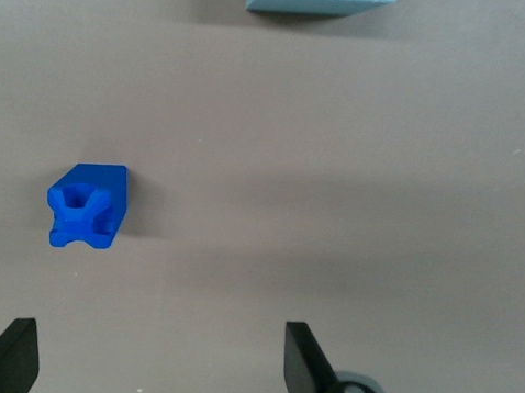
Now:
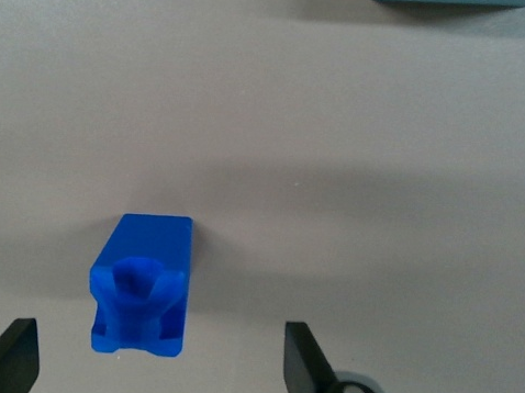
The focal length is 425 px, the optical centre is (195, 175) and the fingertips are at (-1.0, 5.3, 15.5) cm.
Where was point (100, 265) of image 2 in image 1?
[54, 187]
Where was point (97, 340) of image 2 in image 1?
[53, 238]
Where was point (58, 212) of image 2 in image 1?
[28, 163]
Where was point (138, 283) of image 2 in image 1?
[81, 200]
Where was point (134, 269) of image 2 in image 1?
[79, 191]
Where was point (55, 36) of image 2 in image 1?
[24, 35]
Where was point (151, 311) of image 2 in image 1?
[87, 214]
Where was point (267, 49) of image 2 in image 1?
[175, 44]
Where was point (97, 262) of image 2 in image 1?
[52, 186]
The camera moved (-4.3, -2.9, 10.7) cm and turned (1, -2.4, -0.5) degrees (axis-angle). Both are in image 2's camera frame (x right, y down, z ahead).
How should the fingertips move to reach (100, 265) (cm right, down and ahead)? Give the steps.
Match in image 1: (54, 187)
Lens distortion: small
Corrected for the turn = (54, 187) rotated by (-1, 2.4, 0.5) degrees = (73, 193)
Disparity in y = 193 − 265 = -72 px
Pixels from centre = 193 − 175 = 18 px
Depth = (focal length × move down − pixels from centre × move ahead) ÷ disparity = (425 × (-2.9) − 18 × 10.7) ÷ (-72) = (-1232.5 − 192.6) ÷ (-72) = -1425.1 ÷ (-72) = 19.8 cm
Right of the camera = (x − centre x) × depth ÷ focal length = (100 − 195) × 19.8 ÷ 425 = -4.4 cm
Down from the camera = (y − centre y) × depth ÷ focal length = (265 − 175) × 19.8 ÷ 425 = 4.2 cm
Offset = (right, down, depth) − fingertips = (-4.4, 4.2, 19.8) − (-1.0, 5.3, 15.5) = (-3.4, -1.1, 4.3) cm
Would closing now pinch that exact spot? no
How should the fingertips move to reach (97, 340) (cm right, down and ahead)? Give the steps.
Match in image 1: (53, 238)
Lens distortion: small
Corrected for the turn = (53, 238) rotated by (-1, 2.4, 0.5) degrees = (72, 244)
Disparity in y = 244 − 340 = -96 px
Pixels from centre = 244 − 175 = 69 px
Depth = (focal length × move down − pixels from centre × move ahead) ÷ disparity = (425 × (-2.9) − 69 × 10.7) ÷ (-96) = (-1232.5 − 738.3) ÷ (-96) = -1970.8 ÷ (-96) = 20.5 cm
Right of the camera ≈ -4.8 cm
Down from the camera ≈ 8.1 cm
Offset = (right, down, depth) − fingertips = (-4.8, 8.1, 20.5) − (-1.0, 5.3, 15.5) = (-3.8, 2.8, 5.0) cm
Would closing now pinch that exact spot? no
